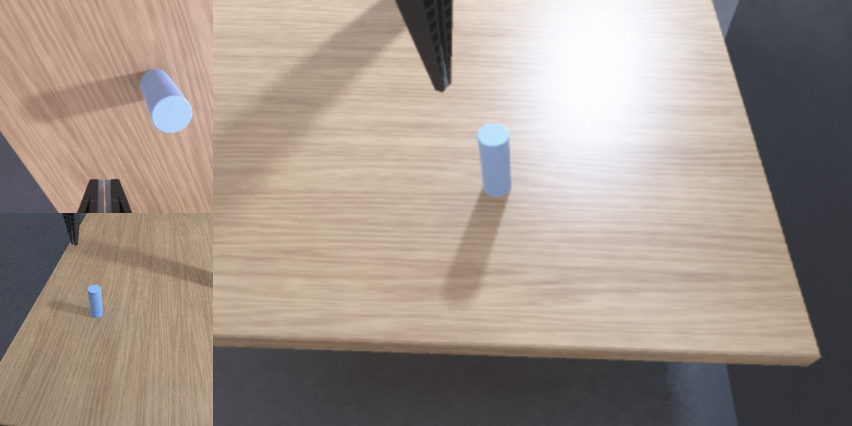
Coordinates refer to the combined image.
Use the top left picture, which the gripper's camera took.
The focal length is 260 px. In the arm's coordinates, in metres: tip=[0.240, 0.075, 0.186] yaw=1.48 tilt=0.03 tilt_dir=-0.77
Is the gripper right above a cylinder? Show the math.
Cylinder: pixel (164, 102)
Going straight down, the gripper lands at: (107, 74)
Offset right in the picture ~ 0.045 m
Offset up in the picture ~ 0.001 m
Picture right, in the arm's axes = (cos(yaw), sin(yaw)) = (cos(1.48), sin(1.48)) = (0.091, 0.996)
Picture up, in the arm's axes = (-sin(yaw), cos(yaw)) = (-0.996, 0.091)
Move = offset right * picture right + offset up * picture up = 0.045 * (0.091, 0.996) + 0.001 * (-0.996, 0.091) = (0.003, 0.045) m
Goal = tip + move = (0.240, 0.075) + (0.003, 0.045) = (0.243, 0.120) m
Length of the move = sqrt(0.003**2 + 0.045**2) = 0.045 m
Lined up (within 0.02 m)? 0.045 >= 0.02, so no
